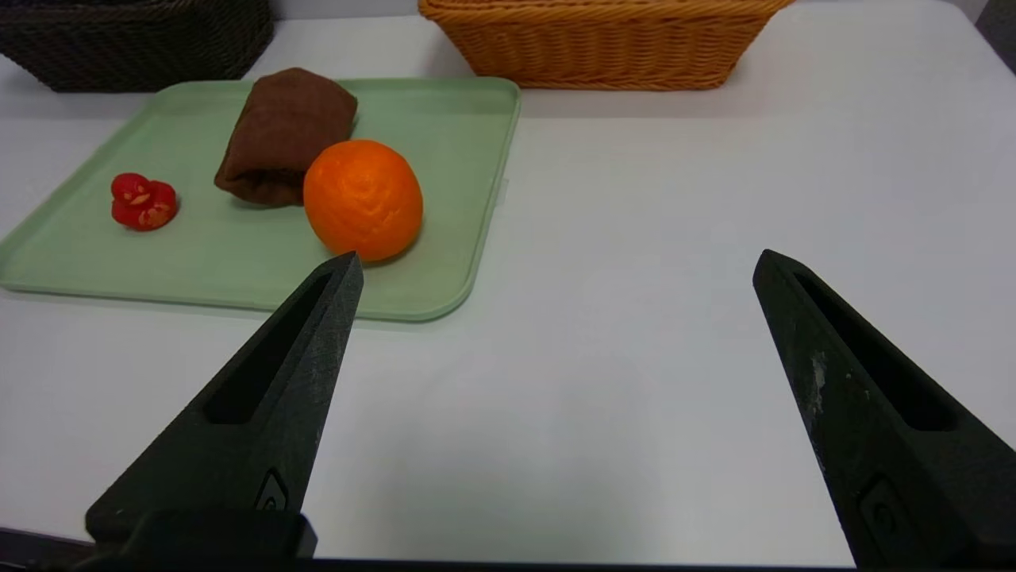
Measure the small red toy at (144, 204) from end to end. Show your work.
Physical size ≈ 4.0 cm
Edges: (144, 177), (144, 230)
Apparent size = 230 - 177 = 53 px
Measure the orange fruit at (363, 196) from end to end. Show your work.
Physical size ≈ 7.5 cm
Edges: (363, 140), (363, 260)
Apparent size = 260 - 140 = 120 px
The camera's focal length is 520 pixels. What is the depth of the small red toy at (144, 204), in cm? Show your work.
Distance from the camera = focal length · physical size / apparent size = 520 · 4.0 / 53 = 39.2 cm
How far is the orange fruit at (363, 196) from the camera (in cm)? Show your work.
Distance from the camera = focal length · physical size / apparent size = 520 · 7.5 / 120 = 32.5 cm
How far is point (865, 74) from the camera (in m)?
0.44
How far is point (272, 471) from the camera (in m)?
0.07
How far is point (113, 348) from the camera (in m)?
0.33
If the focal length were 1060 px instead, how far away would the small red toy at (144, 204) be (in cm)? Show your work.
Distance from the camera = focal length · physical size / apparent size = 1060 · 4.0 / 53 = 80.0 cm
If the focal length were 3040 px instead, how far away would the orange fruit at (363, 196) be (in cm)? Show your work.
Distance from the camera = focal length · physical size / apparent size = 3040 · 7.5 / 120 = 190.0 cm
